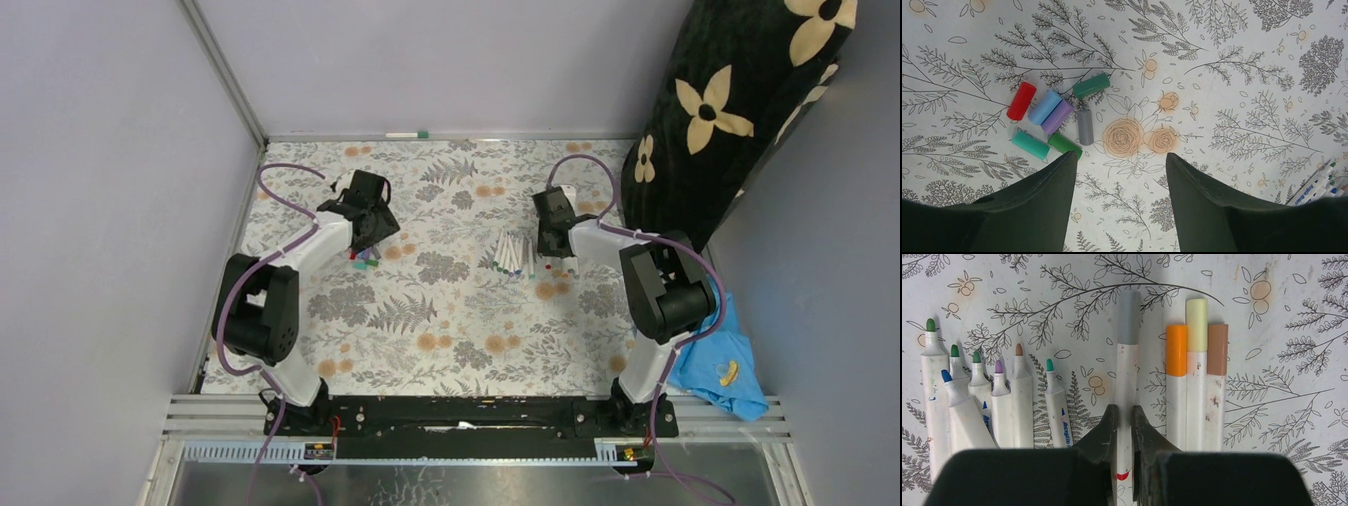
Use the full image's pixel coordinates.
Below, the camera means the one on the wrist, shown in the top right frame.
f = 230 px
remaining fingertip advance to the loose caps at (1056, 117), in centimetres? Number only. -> 4.6
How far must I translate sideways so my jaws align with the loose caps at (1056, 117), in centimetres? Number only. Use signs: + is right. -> -5.5
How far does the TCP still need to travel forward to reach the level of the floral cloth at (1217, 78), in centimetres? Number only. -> 9.7
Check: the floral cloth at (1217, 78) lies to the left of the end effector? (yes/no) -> No
